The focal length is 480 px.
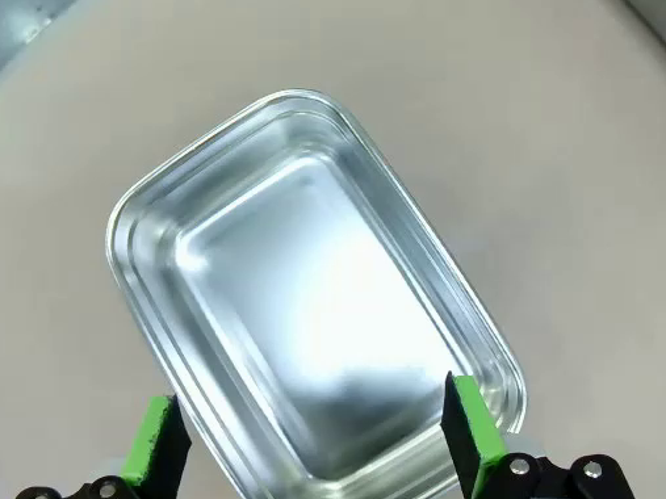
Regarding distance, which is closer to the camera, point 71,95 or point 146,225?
point 146,225

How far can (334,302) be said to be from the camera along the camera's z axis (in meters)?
0.246

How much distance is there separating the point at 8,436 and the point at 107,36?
11.16 inches

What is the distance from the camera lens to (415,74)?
261mm

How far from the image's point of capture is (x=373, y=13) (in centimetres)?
26.9

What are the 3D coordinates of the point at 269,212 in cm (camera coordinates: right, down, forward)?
(-3.4, -2.0, 25.5)

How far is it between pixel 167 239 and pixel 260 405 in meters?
0.104

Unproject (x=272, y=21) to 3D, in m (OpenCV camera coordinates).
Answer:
(-0.036, -0.142, 0.273)

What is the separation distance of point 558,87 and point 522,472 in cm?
23.8

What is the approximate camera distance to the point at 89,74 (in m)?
0.278

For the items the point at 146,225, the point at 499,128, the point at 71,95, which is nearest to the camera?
the point at 146,225

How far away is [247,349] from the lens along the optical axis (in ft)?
0.806

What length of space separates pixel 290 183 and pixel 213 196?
4.3 centimetres

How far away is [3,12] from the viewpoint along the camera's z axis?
1.385 meters

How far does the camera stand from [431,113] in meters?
0.257

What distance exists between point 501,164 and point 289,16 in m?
0.155

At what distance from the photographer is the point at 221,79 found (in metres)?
0.269

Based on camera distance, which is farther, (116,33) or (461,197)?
(116,33)

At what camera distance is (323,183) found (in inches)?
10.01

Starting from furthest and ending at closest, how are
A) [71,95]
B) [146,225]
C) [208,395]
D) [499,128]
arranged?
[71,95], [499,128], [146,225], [208,395]

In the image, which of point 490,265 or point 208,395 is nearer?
point 208,395

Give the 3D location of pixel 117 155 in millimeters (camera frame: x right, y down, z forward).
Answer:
(-131, -58, 268)

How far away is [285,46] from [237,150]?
0.262 ft
